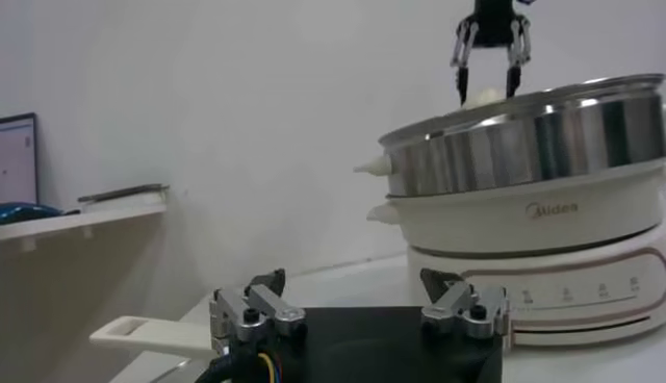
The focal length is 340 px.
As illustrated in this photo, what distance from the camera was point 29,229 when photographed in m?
0.425

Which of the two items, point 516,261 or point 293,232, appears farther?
point 293,232

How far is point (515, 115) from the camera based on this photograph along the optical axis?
281mm

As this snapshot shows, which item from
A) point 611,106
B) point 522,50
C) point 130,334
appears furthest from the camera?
point 522,50

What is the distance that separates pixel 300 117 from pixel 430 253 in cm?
46.1

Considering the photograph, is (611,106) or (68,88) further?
(68,88)

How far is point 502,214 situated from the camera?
29.7cm

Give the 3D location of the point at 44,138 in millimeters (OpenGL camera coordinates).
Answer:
(-639, 122, -739)

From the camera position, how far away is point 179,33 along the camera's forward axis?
71.4 centimetres

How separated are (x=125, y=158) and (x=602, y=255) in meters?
0.830

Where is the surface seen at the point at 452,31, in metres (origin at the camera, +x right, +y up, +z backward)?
(0.240, 0.337, -0.704)

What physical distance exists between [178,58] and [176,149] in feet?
0.625

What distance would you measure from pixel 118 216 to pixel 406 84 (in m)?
0.603

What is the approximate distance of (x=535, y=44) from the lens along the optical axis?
0.706 metres

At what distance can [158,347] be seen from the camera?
296 mm

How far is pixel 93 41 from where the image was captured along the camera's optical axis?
719 millimetres

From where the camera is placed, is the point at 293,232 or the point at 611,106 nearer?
the point at 611,106

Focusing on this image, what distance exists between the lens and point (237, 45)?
2.342 ft

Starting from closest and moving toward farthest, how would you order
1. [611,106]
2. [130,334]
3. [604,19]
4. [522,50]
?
[611,106] → [130,334] → [522,50] → [604,19]

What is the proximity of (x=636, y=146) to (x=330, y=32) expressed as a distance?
23.01 inches

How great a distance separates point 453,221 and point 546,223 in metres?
0.077

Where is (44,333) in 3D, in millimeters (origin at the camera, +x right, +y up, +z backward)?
(-669, -318, -776)

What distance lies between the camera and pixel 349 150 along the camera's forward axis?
728mm
